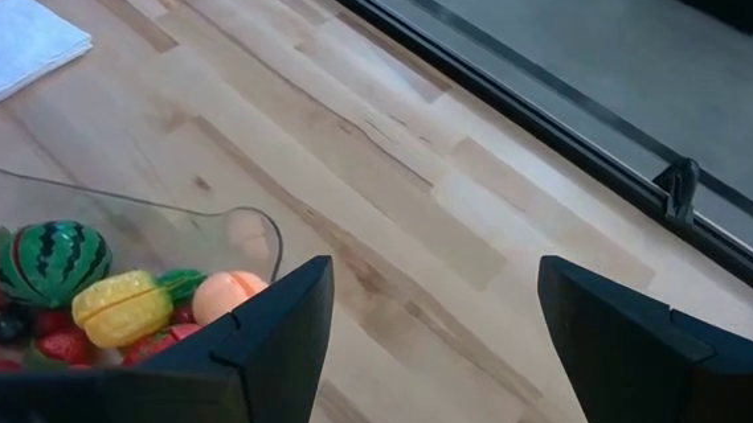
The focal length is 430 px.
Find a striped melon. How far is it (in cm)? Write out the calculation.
Position in the image: (52, 262)
Endpoints: (50, 221), (58, 306)
Apparent size = √((58 − 50)² + (306 − 221)²) = 85 px
Real size ≈ 5.8 cm
Distance from the camera = focal length × real size ÷ apparent size = 430 × 5.8 ÷ 85 = 29.3 cm
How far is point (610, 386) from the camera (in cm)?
8.1
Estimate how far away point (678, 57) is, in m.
2.010
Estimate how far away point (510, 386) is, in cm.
33.1
